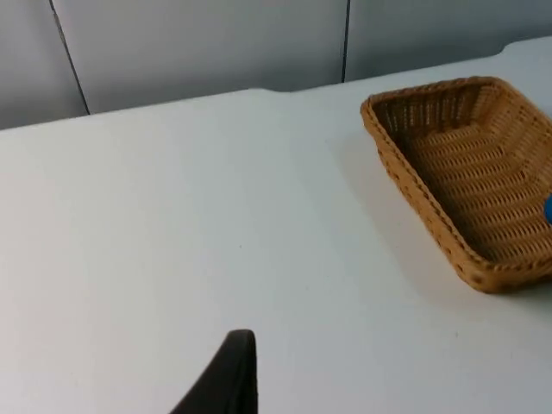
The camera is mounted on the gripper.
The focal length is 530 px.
### Determine the distance from the surface at (35, 197) to the basket at (466, 172). Use cm.
51.1

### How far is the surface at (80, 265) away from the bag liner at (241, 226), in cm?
No bag liner visible

